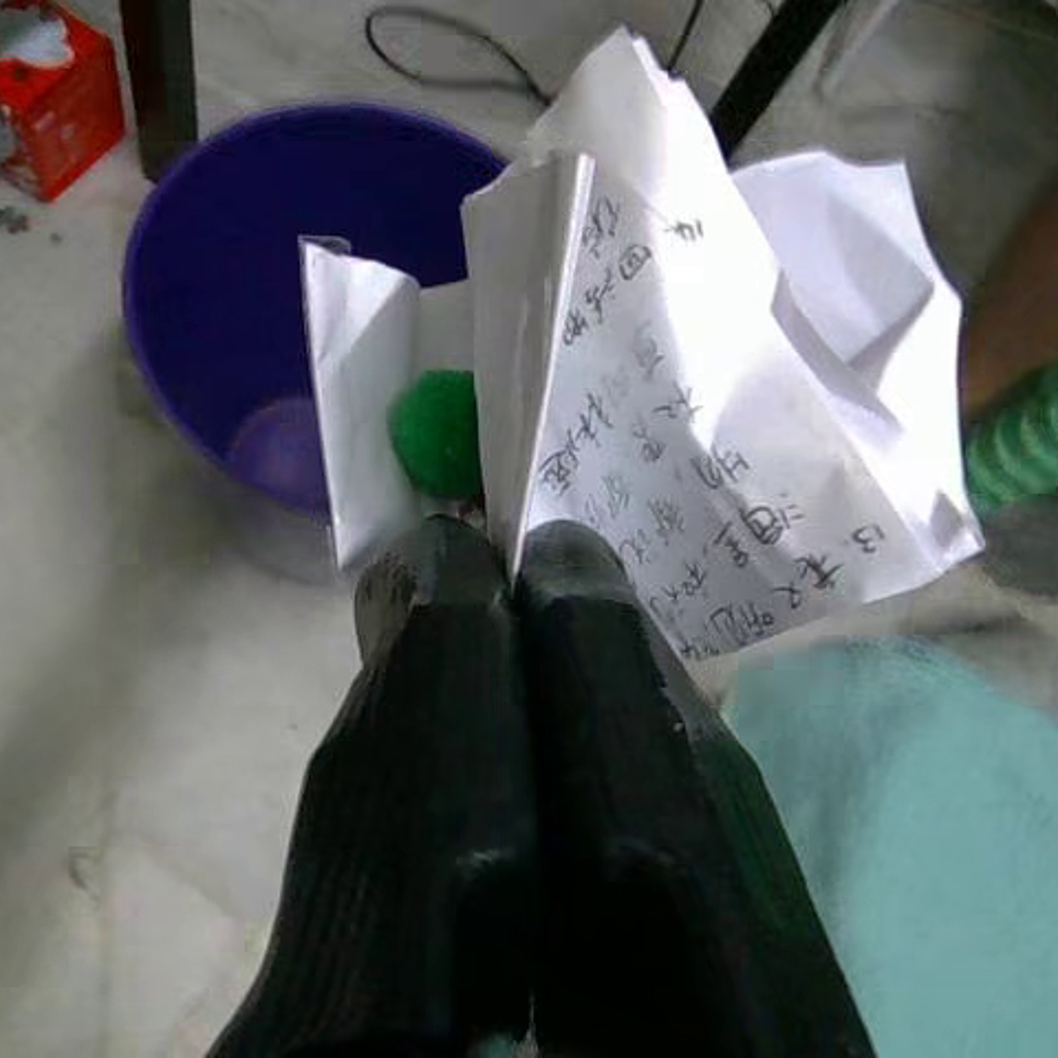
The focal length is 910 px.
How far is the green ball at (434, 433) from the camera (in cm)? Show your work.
True size ≈ 1.7 cm
Opposite edges: (431, 371), (438, 496)
Apparent size = √((438 − 431)² + (496 − 371)²) = 125 px
Depth = focal length × true size ÷ apparent size = 910 × 1.7 ÷ 125 = 12.4 cm
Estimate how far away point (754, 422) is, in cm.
10.8
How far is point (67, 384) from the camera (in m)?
0.800
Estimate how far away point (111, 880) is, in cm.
67.6
